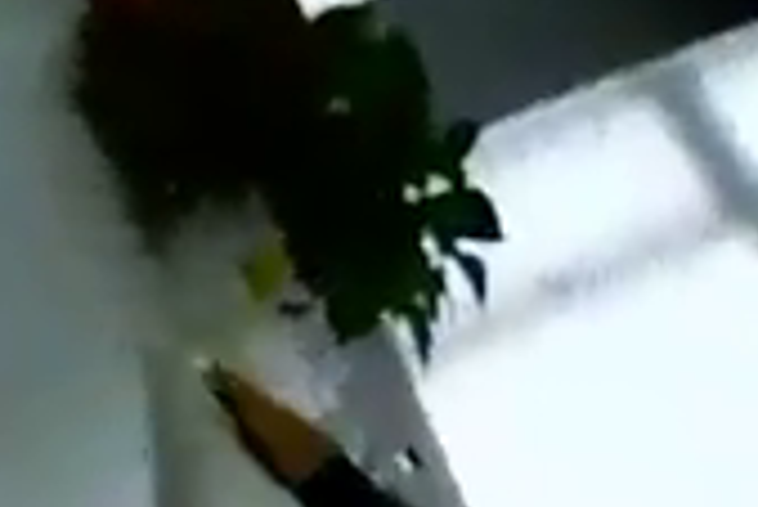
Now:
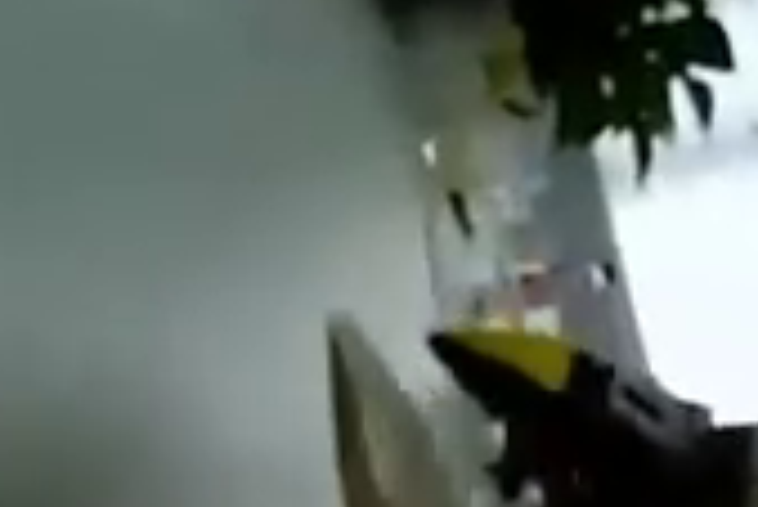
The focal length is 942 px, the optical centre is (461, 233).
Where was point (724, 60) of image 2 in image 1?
[491, 229]
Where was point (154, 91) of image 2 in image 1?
out of view
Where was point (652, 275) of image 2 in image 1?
[466, 443]
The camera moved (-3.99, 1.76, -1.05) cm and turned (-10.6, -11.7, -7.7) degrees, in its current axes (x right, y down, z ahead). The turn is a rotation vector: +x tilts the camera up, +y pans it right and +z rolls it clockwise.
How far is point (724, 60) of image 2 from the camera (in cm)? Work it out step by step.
Match in image 1: (491, 229)
Lens distortion: too large to triangulate
Estimated depth ~ 96.6 cm
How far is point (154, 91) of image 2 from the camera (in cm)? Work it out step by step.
Match in image 1: out of view, so can't triangulate
Estimated depth ~ 38.0 cm
